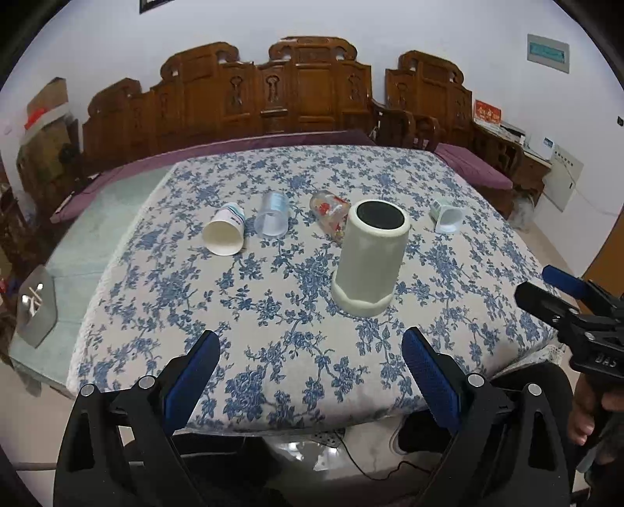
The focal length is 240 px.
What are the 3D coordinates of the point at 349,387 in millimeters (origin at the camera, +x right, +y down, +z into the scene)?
(43, 139, 247)

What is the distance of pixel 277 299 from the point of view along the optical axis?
0.332m

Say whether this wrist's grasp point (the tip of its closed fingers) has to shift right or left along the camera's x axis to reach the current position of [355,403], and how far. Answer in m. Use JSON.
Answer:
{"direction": "right", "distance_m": 0.049}

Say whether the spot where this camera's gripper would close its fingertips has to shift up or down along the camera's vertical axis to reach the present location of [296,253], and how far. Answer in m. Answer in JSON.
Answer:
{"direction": "up", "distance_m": 0.055}

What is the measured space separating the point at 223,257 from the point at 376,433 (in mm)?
683

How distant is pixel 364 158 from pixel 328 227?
0.422m

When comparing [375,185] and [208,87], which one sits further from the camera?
[208,87]

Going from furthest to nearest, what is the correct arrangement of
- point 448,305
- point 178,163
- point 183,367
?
point 178,163 > point 448,305 > point 183,367

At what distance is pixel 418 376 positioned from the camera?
0.094 meters

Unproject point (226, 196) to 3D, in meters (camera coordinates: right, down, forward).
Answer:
(-0.204, -0.164, 0.530)

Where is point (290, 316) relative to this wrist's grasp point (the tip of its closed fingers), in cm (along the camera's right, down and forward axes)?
(-2.8, 3.3, 18.0)

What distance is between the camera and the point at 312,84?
1124 mm

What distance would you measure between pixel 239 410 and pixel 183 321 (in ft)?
0.497

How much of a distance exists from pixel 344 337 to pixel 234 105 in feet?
4.725

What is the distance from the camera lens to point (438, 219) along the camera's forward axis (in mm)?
423

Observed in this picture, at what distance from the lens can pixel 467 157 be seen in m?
1.103

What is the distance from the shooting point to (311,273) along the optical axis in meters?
0.366

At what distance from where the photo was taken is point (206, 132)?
121.3cm

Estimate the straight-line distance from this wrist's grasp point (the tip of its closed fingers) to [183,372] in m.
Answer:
0.073

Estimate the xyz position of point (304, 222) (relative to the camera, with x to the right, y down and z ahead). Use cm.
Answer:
(-1.5, -8.3, 45.7)

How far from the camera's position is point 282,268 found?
1.221 ft

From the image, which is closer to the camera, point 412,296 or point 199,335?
point 199,335

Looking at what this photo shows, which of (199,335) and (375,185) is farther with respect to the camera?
(375,185)

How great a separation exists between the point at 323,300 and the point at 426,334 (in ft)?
0.500

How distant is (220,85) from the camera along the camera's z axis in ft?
3.478

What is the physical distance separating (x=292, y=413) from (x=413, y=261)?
30.4 cm

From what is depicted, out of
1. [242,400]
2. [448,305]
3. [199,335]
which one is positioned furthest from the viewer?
[448,305]
